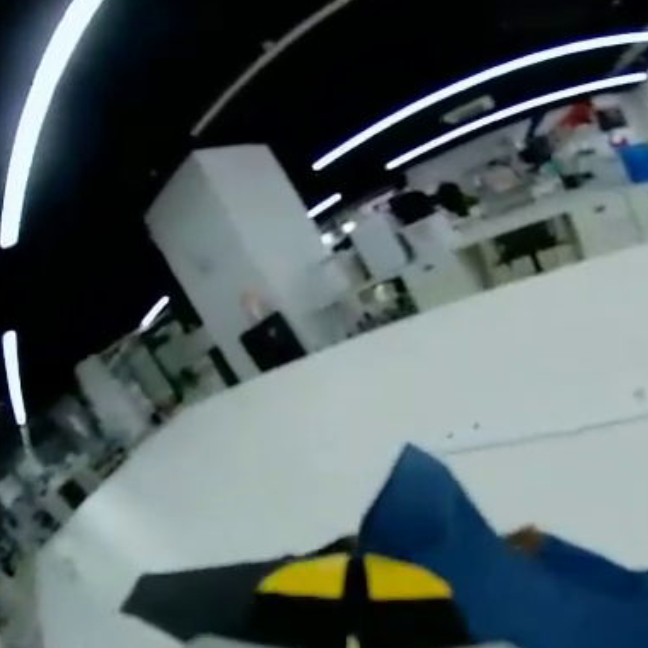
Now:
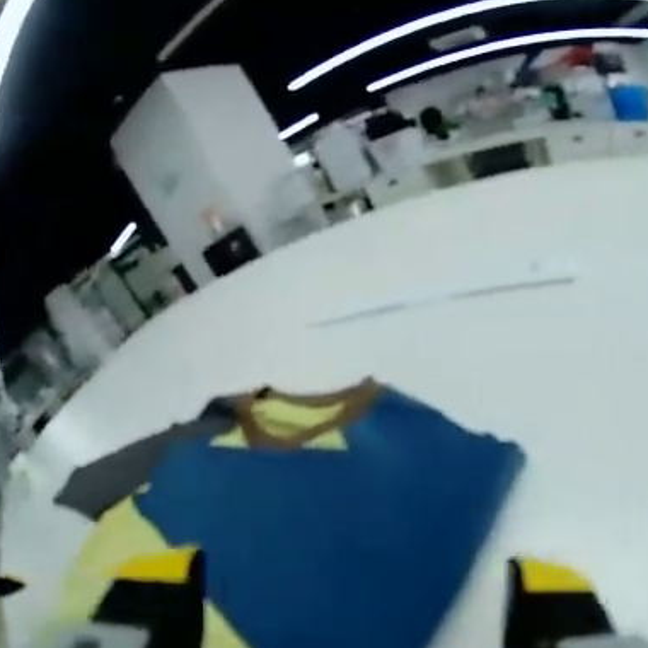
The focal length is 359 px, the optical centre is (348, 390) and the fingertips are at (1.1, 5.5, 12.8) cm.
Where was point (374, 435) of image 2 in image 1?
[558, 587]
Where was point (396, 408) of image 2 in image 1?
[572, 558]
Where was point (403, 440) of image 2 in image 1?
[594, 598]
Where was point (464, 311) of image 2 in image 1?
[570, 450]
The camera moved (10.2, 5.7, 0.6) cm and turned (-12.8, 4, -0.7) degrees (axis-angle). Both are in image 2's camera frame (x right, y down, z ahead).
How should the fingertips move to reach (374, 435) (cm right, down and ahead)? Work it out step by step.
Match in image 1: (558, 587)
Lens distortion: too large to triangulate
Depth by eye ≈ 21.5 cm
Right of the camera = (x - centre x) * depth / focal length = (374 - 348) * 21.5 / 359 = 1.6 cm
Down from the camera = (y - centre y) * depth / focal length = (435 - 390) * 21.5 / 359 = 2.7 cm
Offset = (right, down, depth) - fingertips = (1.6, 2.7, 21.5) - (1.1, 5.5, 12.8) = (0.5, -2.8, 8.7) cm
Would closing now pinch that exact spot? no
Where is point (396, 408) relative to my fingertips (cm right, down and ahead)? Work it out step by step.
Match in image 1: (572, 558)
Lens distortion: too large to triangulate
Depth by eye ≈ 22.4 cm
Right of the camera = (x - centre x) * depth / focal length = (396 - 348) * 22.4 / 359 = 3.0 cm
Down from the camera = (y - centre y) * depth / focal length = (408 - 390) * 22.4 / 359 = 1.1 cm
Offset = (right, down, depth) - fingertips = (3.0, 1.1, 22.4) - (1.1, 5.5, 12.8) = (1.9, -4.4, 9.6) cm
Would closing now pinch that exact spot? no
